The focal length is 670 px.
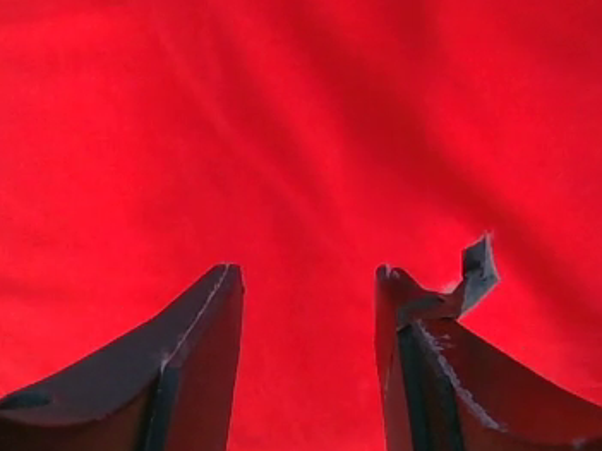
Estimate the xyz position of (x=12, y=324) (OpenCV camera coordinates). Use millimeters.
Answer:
(-132, 45, 312)

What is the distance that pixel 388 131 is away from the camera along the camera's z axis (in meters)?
0.235

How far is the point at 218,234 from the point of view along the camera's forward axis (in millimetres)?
268

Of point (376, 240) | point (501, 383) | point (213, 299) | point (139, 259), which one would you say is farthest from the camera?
point (139, 259)

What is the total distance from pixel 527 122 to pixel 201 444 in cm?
16.4

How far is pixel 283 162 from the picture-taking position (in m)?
0.250

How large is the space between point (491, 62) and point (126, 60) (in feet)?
0.437

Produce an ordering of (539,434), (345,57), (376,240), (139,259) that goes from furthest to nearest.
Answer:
(139,259), (376,240), (345,57), (539,434)

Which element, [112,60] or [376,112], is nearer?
[376,112]

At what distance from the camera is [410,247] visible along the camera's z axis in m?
0.248

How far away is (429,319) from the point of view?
109 mm

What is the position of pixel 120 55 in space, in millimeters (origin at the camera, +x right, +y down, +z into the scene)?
(-68, -64, 252)

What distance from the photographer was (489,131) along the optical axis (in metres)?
0.226

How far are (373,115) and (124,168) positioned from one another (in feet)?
0.338

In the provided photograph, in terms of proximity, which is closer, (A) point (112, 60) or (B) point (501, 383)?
(B) point (501, 383)

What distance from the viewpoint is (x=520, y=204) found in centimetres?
23.3

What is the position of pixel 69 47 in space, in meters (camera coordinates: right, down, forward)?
(-0.089, -0.068, 0.256)

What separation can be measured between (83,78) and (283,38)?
83 mm

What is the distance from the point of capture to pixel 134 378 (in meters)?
0.083

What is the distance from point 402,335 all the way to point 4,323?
0.830 feet

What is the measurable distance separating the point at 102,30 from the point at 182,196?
7.0cm

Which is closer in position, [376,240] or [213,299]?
[213,299]

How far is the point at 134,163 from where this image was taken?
0.267 metres
